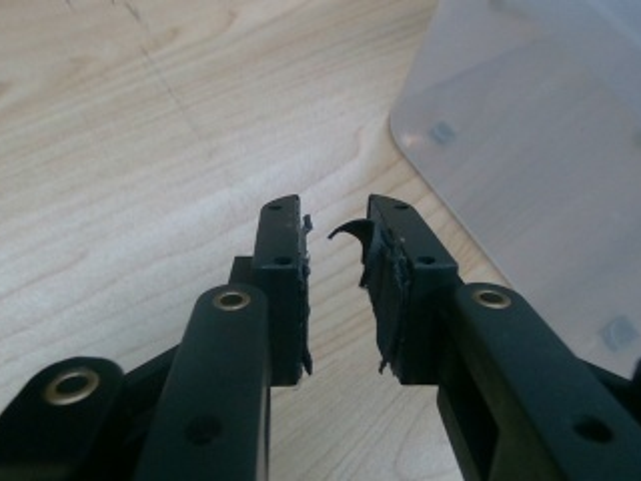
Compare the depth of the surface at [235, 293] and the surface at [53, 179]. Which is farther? the surface at [53, 179]
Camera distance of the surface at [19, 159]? 17.6cm
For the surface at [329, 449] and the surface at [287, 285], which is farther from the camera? the surface at [329, 449]
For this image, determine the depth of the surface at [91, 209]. 17.3cm
